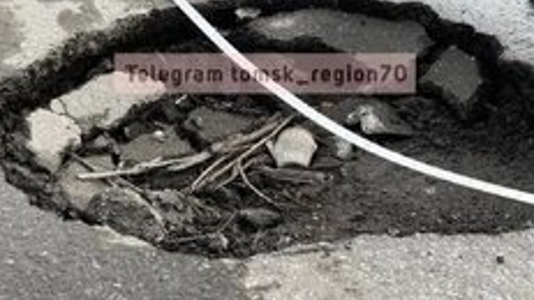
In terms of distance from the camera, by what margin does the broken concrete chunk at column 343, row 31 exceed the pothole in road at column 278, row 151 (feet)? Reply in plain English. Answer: Estimated 1.2 feet.
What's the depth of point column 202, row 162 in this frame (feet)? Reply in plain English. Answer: About 7.3 feet.
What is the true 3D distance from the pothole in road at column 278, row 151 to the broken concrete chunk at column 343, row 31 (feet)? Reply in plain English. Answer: I'd say 1.5 feet.
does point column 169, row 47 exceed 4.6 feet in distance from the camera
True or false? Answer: True.
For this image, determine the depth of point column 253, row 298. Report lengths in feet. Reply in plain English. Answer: Approximately 5.6 feet.
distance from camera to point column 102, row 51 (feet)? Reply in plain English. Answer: It's about 8.3 feet away.
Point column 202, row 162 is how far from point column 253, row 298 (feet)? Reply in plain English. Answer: I get 1.8 feet.
